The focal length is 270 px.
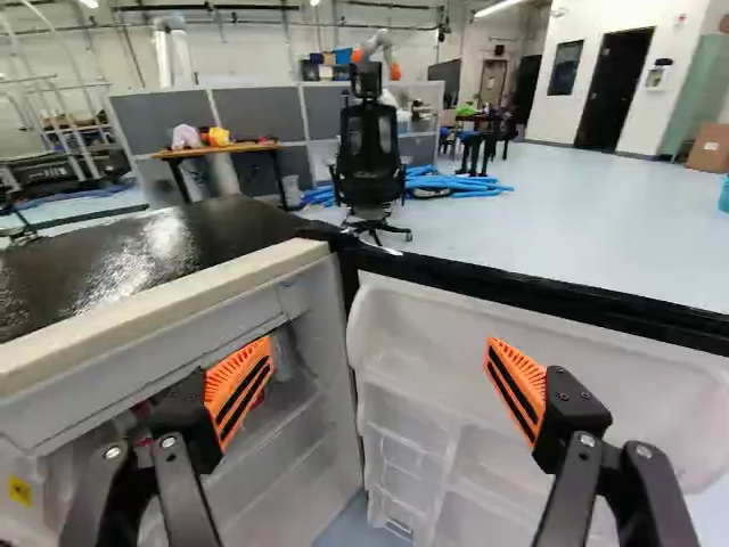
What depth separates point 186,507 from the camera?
0.268 ft

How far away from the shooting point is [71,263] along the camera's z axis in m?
0.328

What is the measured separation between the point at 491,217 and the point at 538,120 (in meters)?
5.650

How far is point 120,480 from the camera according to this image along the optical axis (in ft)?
0.304

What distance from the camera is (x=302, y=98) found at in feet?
8.900

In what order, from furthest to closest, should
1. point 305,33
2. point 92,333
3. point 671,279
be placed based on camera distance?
1. point 305,33
2. point 671,279
3. point 92,333

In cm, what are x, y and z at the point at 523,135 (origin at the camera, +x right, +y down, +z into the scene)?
(384.4, -388.3, 701.0)

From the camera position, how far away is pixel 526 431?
131 mm

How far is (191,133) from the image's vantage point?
2.162 metres

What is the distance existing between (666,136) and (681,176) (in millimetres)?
1091

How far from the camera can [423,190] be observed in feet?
10.584

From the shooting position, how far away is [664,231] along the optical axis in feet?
7.455

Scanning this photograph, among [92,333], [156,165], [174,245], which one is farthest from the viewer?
[156,165]

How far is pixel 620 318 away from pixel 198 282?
1.375ft

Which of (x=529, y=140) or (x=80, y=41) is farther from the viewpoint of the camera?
(x=529, y=140)

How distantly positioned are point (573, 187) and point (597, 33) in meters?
4.120

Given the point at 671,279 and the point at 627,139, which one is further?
the point at 627,139

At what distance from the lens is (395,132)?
1.749m

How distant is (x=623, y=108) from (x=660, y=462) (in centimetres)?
731.9

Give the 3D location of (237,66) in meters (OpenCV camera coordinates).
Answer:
(-3.032, -4.790, 5.891)

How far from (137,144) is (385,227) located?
2.213m

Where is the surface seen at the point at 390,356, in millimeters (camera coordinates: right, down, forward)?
(22, 107, 404)

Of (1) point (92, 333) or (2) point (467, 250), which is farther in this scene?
(2) point (467, 250)
